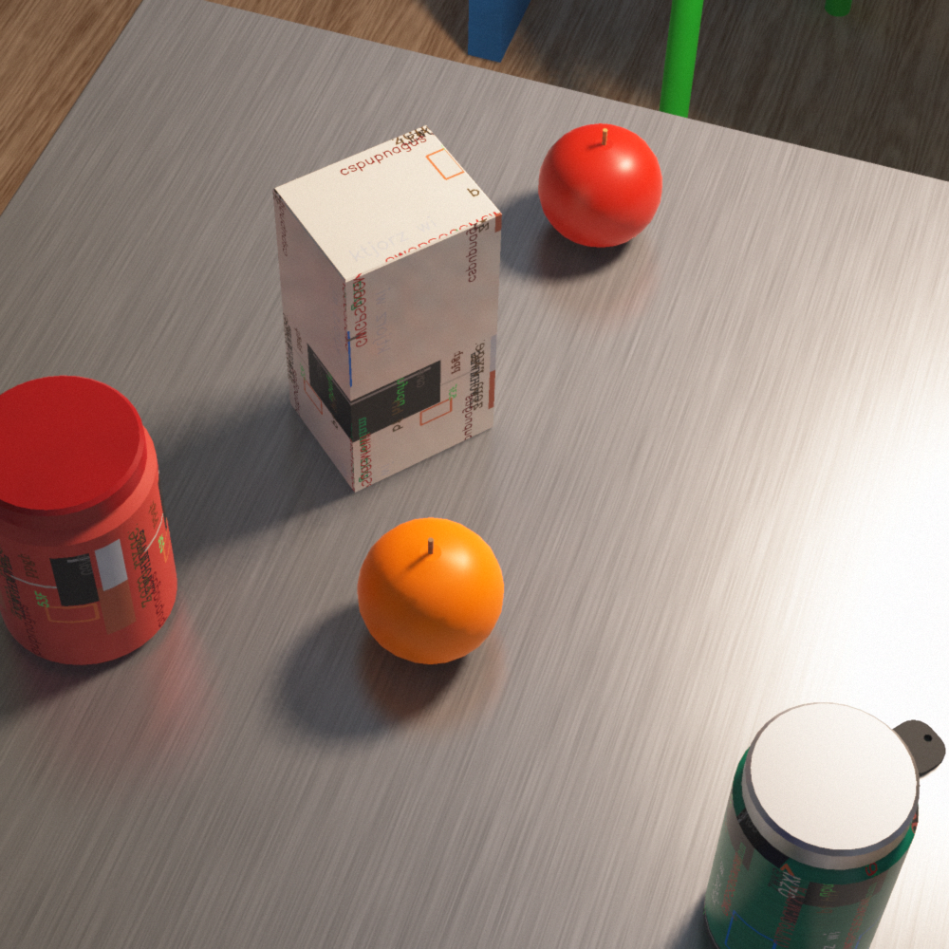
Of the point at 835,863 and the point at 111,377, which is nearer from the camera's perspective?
the point at 835,863

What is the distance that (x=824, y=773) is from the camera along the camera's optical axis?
817mm

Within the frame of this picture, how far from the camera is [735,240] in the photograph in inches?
46.21

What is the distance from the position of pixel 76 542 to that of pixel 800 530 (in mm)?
366

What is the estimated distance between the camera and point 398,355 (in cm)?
99.7

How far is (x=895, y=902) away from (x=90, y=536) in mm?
392

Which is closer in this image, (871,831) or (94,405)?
(871,831)

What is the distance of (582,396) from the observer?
3.621 feet

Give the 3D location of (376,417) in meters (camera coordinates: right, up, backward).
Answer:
(-0.048, 0.028, -1.024)

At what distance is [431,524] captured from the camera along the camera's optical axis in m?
0.978

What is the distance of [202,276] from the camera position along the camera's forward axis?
3.772ft

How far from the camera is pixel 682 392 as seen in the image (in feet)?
3.630

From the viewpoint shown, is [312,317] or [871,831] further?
[312,317]

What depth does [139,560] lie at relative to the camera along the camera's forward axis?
3.123 ft

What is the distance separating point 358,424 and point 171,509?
0.362ft

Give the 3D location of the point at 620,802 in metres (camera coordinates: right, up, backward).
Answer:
(0.067, -0.151, -0.959)

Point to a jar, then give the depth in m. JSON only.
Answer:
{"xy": [81, 523], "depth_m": 0.910}

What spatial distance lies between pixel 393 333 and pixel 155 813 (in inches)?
9.75
